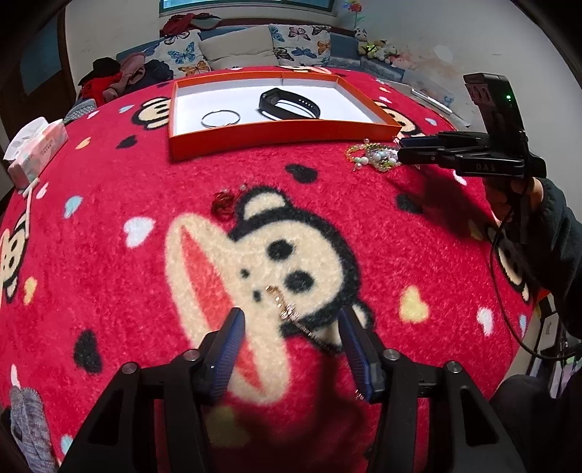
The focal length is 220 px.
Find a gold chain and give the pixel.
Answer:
(287, 313)

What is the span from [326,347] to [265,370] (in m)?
0.041

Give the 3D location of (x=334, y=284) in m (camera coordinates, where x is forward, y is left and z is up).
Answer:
(0.154, -0.030, -0.022)

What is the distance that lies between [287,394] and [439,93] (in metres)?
2.150

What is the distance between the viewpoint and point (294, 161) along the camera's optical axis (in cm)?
21.6

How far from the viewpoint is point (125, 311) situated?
4.72 inches

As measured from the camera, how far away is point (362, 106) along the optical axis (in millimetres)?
309

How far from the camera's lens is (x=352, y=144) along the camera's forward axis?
0.827ft

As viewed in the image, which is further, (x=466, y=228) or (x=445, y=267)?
(x=466, y=228)

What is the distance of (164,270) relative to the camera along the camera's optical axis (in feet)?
0.457

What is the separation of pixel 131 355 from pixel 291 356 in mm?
107

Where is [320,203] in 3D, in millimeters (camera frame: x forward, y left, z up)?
(188, -25, 42)

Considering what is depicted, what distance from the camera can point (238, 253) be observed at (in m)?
0.154

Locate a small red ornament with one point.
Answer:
(224,205)

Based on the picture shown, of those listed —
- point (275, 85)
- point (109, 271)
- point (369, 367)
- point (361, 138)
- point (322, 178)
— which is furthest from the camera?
point (275, 85)

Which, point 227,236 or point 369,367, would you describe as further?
point 227,236

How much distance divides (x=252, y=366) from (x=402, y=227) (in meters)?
0.171

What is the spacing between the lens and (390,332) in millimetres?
141

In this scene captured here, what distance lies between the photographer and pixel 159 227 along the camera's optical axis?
6.10 inches
